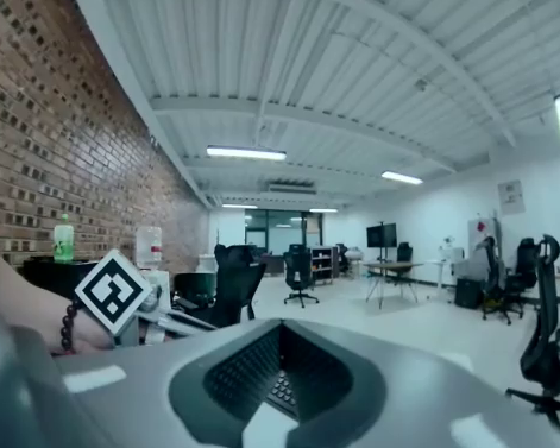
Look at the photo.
Query: Could you tell me how far apart pixel (291, 149) and pixel (201, 277) really are (feet)?
Result: 9.0 feet
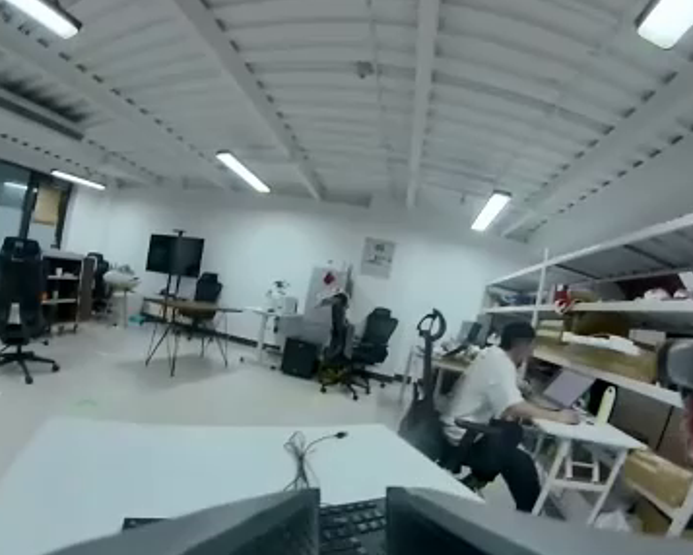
Query: Could you tell me how far apart pixel (189, 220) and pixel (179, 319) really are (feet)?
Result: 5.7 feet
